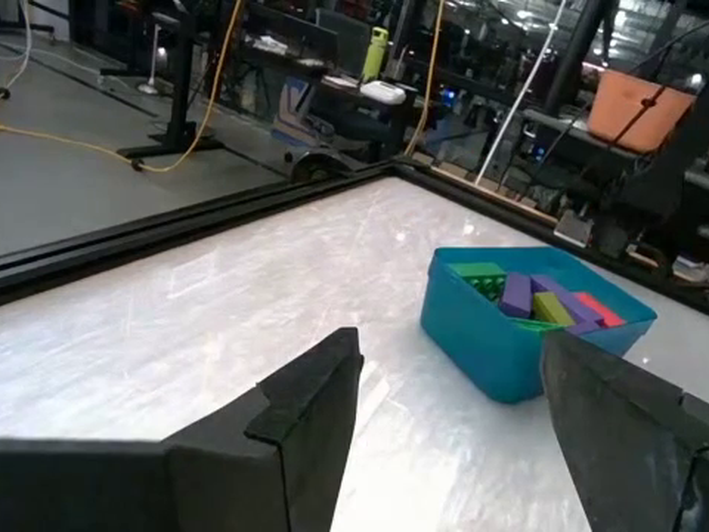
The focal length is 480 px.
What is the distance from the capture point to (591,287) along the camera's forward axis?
45.8 centimetres

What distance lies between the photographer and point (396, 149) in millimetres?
2528

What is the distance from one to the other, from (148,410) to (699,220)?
3.576 ft

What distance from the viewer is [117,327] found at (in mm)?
323

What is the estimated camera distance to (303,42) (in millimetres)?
2672

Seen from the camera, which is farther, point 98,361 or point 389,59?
point 389,59

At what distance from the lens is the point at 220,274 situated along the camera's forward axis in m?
0.406

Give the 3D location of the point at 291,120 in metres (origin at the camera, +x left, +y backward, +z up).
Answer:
(0.479, -3.801, 1.135)

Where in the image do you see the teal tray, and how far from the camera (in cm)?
(466, 340), 36.0 cm

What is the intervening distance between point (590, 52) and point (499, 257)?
2.893 ft

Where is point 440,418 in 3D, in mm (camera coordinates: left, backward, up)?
(-59, -316, -103)

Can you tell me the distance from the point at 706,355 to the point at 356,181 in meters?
0.510

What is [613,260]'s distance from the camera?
0.701m

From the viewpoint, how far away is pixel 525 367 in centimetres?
32.8

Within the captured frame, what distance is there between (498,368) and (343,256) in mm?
209

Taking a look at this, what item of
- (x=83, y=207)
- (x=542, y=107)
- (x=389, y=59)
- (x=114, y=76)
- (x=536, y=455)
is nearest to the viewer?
(x=536, y=455)

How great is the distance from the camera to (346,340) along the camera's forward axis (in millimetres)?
98

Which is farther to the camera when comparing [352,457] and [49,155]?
[49,155]
